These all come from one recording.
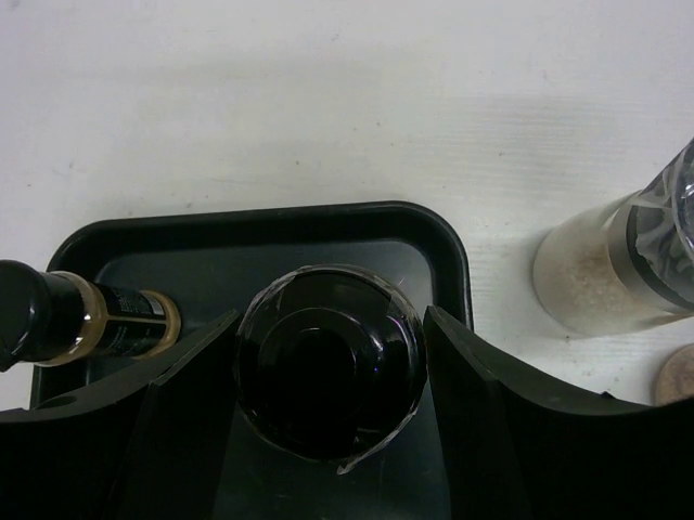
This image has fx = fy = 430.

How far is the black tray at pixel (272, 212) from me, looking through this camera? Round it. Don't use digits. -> Nine inches
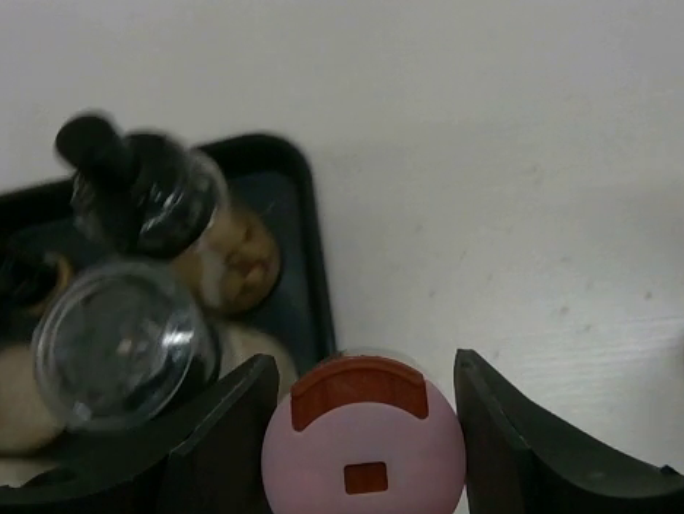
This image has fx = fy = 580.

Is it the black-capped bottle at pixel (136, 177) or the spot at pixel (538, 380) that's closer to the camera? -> The black-capped bottle at pixel (136, 177)
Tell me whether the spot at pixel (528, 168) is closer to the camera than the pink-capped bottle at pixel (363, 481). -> No
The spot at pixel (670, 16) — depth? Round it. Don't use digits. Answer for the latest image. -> Fourteen inches
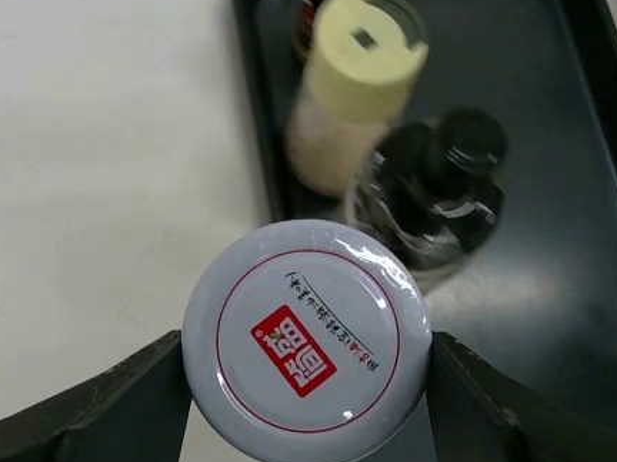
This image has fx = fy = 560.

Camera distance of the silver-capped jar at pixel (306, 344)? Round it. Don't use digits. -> Five inches
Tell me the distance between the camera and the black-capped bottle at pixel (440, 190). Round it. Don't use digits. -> Eight inches
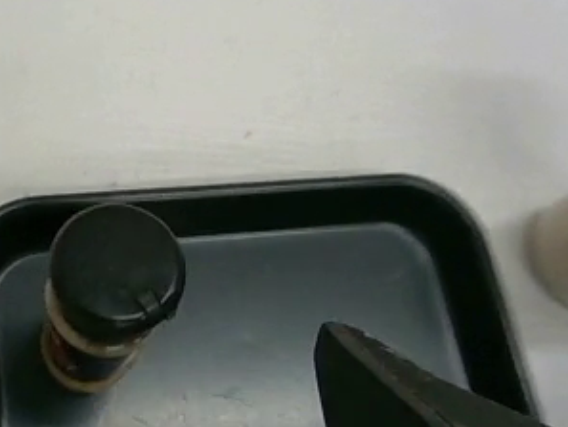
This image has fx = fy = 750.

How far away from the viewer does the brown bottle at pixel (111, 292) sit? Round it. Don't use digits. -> Eight inches
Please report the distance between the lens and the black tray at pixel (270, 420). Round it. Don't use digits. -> Thirteen inches
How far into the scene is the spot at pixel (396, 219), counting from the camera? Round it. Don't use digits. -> Fifteen inches
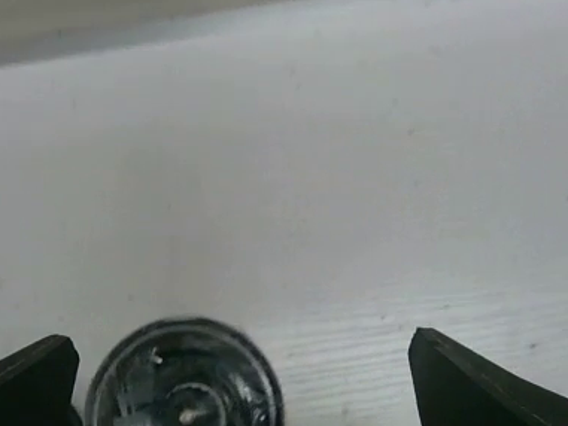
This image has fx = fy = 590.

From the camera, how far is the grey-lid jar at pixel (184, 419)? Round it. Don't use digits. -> Seven inches
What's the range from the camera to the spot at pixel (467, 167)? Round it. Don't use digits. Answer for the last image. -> Fourteen inches
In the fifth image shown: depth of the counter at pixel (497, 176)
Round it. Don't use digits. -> Fourteen inches
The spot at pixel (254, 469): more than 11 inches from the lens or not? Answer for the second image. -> No
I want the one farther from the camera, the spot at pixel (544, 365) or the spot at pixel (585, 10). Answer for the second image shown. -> The spot at pixel (585, 10)
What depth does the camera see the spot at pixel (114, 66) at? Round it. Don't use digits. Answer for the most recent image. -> Fifteen inches
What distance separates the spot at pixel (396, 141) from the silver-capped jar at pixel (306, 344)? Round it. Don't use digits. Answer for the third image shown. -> Four inches
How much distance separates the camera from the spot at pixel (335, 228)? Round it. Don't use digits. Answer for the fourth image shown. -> Fourteen inches
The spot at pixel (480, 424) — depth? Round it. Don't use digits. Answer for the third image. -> Four inches
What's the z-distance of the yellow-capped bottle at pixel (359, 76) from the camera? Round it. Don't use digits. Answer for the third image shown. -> Nine inches
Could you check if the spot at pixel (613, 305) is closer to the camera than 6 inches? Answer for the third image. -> No
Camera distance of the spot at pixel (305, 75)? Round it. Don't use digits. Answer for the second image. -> Sixteen inches
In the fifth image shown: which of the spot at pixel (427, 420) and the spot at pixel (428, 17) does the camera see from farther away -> The spot at pixel (428, 17)
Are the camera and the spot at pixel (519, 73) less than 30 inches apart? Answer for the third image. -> Yes
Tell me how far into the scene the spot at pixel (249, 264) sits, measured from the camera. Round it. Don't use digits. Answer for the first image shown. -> Ten inches
